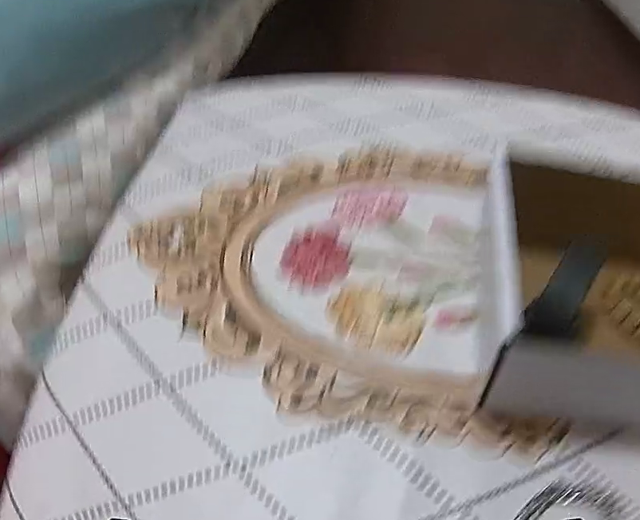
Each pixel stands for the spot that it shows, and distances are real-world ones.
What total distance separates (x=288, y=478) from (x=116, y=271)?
0.185m

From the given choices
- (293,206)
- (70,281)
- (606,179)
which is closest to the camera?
(606,179)

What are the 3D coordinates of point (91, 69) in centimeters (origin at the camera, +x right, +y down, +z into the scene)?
(-21.7, -19.6, 41.6)

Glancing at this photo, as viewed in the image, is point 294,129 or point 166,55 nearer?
point 294,129

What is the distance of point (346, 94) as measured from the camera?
1.377 ft

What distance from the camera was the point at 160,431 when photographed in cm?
23.4

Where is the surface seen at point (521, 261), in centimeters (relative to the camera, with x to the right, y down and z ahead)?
(12.0, -0.3, 27.7)

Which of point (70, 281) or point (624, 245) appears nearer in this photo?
point (624, 245)

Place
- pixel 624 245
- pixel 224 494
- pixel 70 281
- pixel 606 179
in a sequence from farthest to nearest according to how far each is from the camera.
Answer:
pixel 70 281
pixel 624 245
pixel 606 179
pixel 224 494

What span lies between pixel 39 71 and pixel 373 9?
1.595 meters

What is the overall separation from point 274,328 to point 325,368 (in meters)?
0.038

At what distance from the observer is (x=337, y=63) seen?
4.526 feet

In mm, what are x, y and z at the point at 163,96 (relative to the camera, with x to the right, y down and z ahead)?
(-160, -178, 478)

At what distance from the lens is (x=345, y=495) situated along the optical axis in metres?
0.203

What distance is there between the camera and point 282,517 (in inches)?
7.83

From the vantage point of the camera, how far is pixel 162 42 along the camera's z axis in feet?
1.651

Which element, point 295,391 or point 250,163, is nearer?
point 295,391

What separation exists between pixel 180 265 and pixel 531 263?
216 mm

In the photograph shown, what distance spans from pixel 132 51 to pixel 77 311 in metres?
0.305

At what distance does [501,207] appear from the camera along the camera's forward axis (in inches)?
8.36

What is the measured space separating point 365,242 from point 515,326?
14.2cm

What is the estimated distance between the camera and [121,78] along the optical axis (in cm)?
46.9

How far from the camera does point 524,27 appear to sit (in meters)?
1.550
